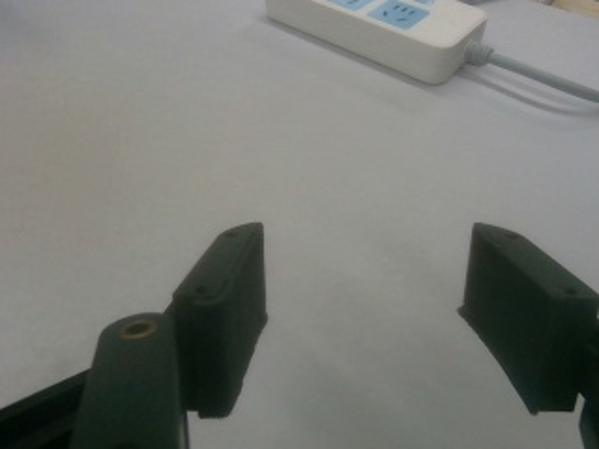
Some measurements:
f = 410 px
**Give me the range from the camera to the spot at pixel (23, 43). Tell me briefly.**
Looks like 32 cm.

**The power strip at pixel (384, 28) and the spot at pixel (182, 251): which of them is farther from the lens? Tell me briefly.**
Looks like the power strip at pixel (384, 28).

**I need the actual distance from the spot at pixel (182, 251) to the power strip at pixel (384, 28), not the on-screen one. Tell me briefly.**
Looks like 20 cm.

